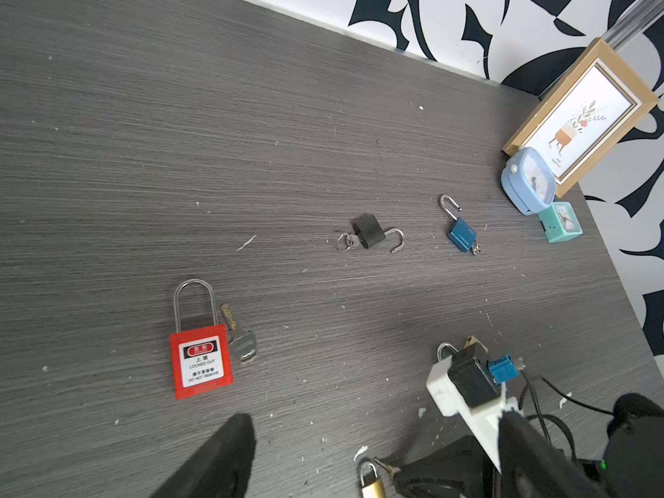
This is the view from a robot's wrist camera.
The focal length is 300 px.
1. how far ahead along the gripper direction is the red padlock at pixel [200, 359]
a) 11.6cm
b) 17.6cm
a
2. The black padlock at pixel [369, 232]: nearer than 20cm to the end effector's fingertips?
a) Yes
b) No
b
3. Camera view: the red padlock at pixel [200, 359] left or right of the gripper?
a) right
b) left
b
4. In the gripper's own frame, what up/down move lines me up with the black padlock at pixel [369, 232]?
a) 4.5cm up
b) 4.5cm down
b
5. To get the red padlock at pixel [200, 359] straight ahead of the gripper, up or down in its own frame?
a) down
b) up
a
